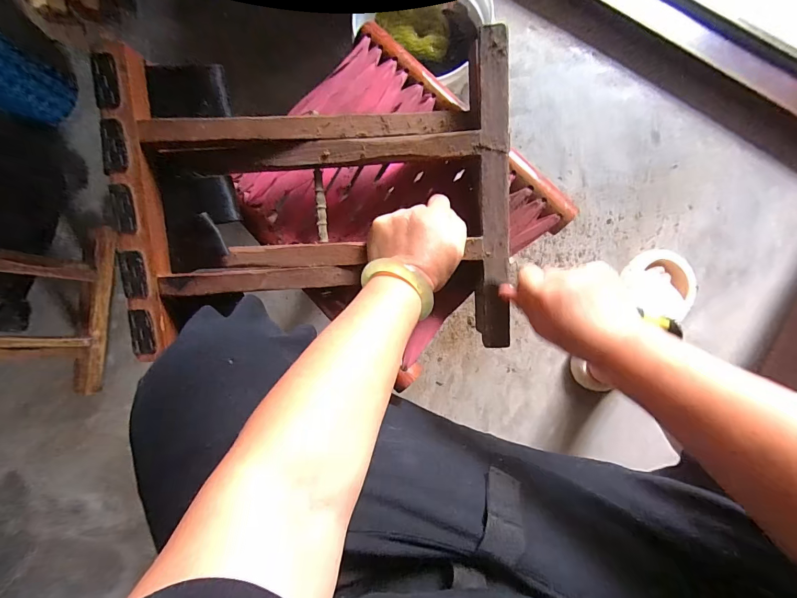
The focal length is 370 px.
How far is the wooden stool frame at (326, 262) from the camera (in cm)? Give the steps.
Opposite edges: (108, 189), (508, 189)
True size ~ 40.0 cm
Apparent size = 508 - 108 = 400 px
Depth = focal length * true size / apparent size = 370 * 40.0 / 400 = 37.0 cm
